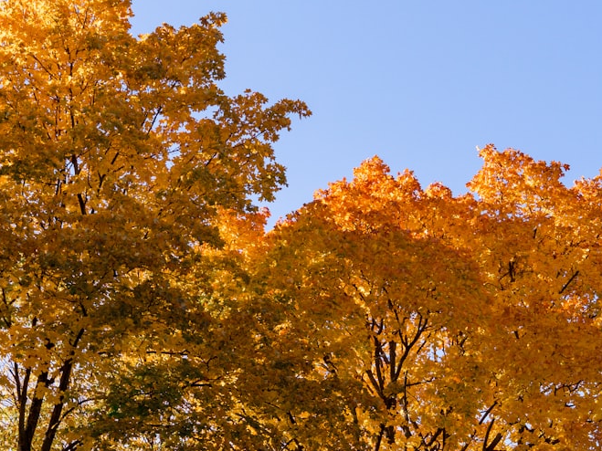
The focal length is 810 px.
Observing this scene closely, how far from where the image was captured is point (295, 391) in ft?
47.1

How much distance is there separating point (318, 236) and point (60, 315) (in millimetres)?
6642

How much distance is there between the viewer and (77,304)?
13.4 metres

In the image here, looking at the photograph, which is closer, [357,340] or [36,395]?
[36,395]

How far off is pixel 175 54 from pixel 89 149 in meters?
2.95

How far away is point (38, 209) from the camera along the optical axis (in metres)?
13.7

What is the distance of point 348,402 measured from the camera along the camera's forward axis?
15493 millimetres

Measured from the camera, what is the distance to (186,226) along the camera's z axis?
1422 cm

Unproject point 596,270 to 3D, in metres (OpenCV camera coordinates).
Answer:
(7.81, 1.19, 20.99)

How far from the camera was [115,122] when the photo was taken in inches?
547

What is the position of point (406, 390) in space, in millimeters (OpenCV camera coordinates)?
(2466, 3871, 18853)

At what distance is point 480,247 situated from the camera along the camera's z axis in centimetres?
2089

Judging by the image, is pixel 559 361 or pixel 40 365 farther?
pixel 559 361

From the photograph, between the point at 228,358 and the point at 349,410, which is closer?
the point at 228,358

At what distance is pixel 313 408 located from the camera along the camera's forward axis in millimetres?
14554

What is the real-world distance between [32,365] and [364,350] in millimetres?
8149

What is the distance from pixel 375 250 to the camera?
18594 mm

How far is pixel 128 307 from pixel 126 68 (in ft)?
15.5

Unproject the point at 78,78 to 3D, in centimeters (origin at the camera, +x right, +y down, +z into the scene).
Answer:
(-402, -265, 1480)

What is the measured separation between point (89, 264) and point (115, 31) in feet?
16.5

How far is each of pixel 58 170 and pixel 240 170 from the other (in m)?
3.36
